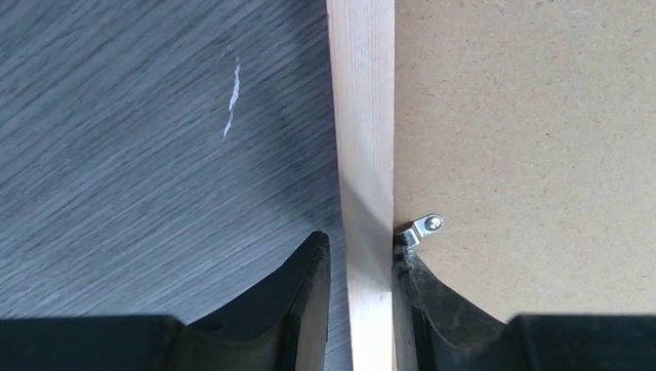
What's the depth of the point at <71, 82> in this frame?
Around 12.5 cm.

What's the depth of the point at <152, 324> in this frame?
Around 3.5 cm.

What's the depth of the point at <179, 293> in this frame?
Around 17.2 cm.

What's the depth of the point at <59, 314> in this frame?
Around 17.6 cm.

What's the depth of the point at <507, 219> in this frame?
Around 15.5 cm.

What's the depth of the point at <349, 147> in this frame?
Around 13.1 cm.

